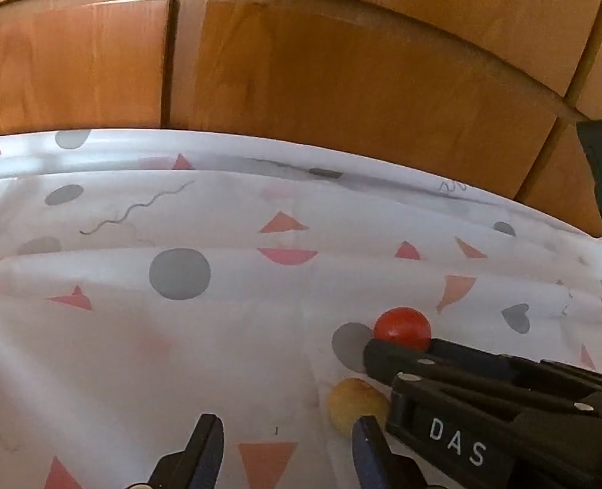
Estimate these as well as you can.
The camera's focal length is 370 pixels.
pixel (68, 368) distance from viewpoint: 12.6 cm
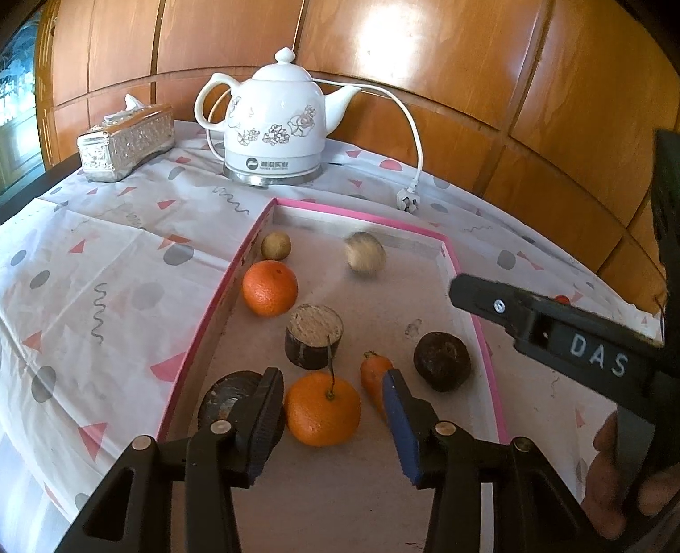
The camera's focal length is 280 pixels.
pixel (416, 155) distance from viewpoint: 44.6 cm
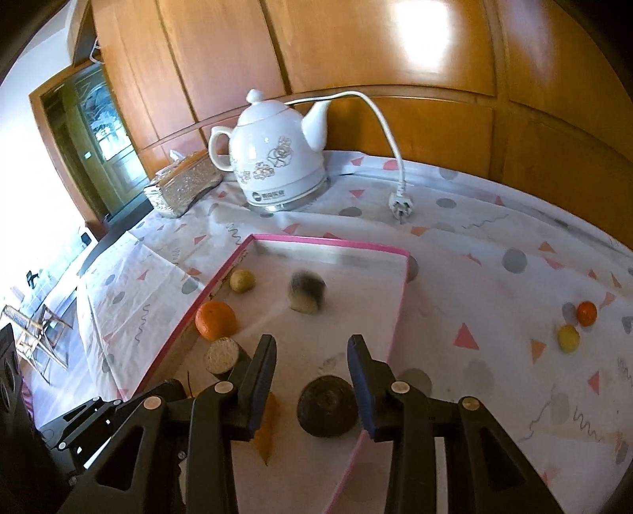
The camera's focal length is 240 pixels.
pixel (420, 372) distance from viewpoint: 16.4 cm
